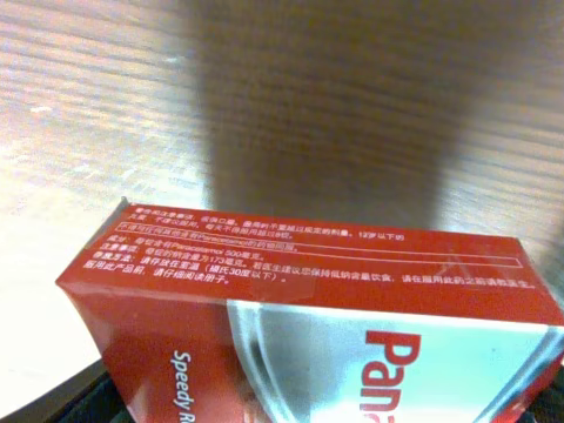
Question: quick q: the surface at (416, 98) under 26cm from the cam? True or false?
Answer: True

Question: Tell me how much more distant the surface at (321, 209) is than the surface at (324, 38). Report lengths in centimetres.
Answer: Approximately 2.6cm

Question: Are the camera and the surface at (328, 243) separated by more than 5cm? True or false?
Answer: True

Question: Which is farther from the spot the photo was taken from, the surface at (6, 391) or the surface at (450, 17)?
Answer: The surface at (6, 391)

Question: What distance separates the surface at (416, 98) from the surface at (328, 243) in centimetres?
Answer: Approximately 5.9cm

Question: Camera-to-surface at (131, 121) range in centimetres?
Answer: Approximately 11.9cm

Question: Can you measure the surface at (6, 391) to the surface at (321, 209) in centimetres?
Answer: Approximately 19.2cm

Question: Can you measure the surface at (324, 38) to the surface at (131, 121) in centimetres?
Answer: Approximately 6.3cm

